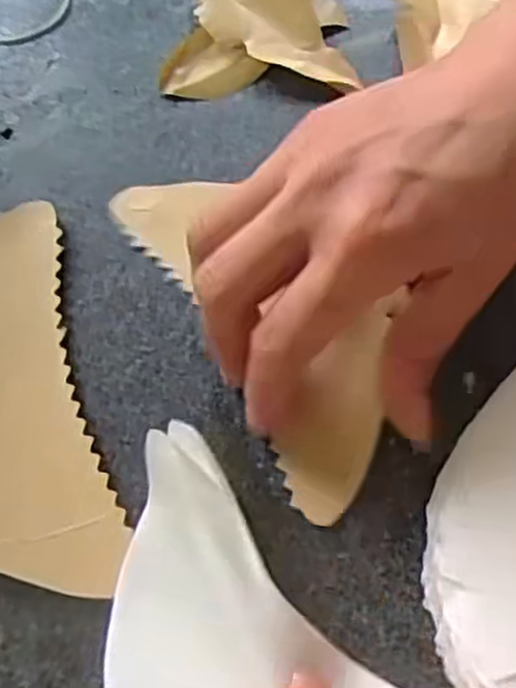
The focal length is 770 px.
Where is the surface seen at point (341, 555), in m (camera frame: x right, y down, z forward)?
(0.028, 0.070, 0.260)

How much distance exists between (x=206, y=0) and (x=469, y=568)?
10.14 inches

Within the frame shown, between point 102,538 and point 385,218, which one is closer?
point 385,218

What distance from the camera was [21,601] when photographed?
0.268 metres

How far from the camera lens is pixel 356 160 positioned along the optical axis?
22.5 cm

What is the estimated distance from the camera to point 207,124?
33.1 cm

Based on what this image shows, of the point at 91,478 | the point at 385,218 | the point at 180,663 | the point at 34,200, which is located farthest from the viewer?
the point at 34,200

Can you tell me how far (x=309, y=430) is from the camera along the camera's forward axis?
0.901 feet

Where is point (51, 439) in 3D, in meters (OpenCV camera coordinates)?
(-0.071, 0.033, 0.279)

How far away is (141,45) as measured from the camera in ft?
1.151

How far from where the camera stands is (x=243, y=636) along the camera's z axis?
24.9 centimetres

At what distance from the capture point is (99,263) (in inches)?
12.26

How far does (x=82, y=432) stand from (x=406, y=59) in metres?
0.205

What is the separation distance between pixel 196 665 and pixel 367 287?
5.04 inches

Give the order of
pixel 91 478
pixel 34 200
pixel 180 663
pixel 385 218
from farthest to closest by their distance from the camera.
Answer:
pixel 34 200 > pixel 91 478 > pixel 180 663 > pixel 385 218

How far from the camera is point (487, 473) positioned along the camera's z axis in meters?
0.248

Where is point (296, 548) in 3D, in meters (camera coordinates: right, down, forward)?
(0.013, 0.068, 0.263)

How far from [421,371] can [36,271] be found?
0.151 meters

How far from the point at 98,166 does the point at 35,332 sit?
7.9cm

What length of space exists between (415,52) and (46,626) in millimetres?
264

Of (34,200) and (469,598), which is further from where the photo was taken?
(34,200)

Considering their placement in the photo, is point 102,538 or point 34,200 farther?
point 34,200

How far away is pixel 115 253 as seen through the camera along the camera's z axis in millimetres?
312
